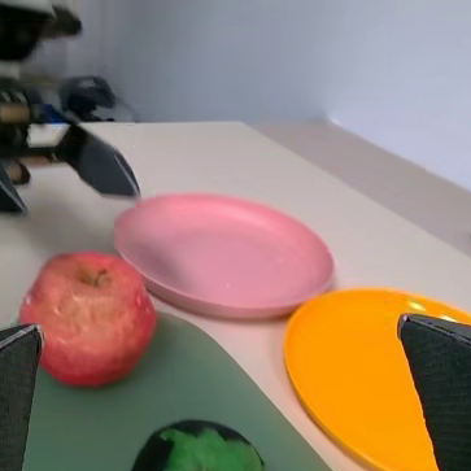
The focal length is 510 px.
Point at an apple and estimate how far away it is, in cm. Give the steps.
Location: (91, 305)
Edge pixels: (61, 255), (116, 379)
Span in the image = √((116 - 61)² + (379 - 255)²) = 136 px
Physical span ≈ 8.0 cm
Depth = focal length × physical span / span in the image = 510 × 8.0 / 136 = 30.0 cm
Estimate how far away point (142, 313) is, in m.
0.301
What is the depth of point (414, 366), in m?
0.095
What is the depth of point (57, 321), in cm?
27.6
